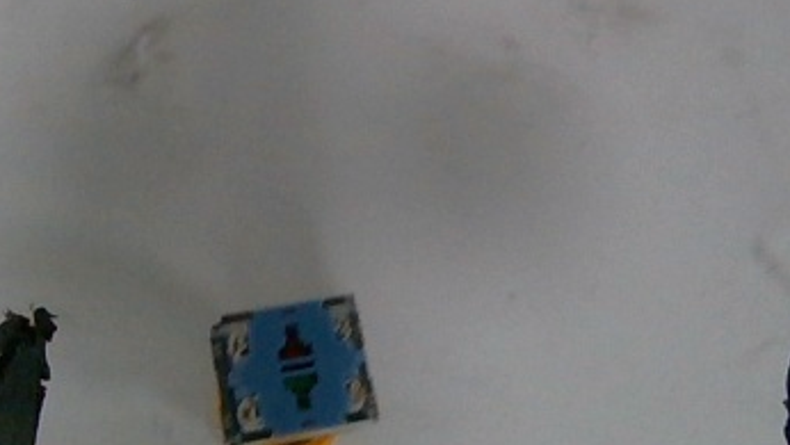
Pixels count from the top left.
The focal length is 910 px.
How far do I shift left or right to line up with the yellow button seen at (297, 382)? 1.4 cm left
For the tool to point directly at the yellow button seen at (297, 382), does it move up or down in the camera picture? Down
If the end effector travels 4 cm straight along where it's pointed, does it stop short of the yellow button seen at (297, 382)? Yes
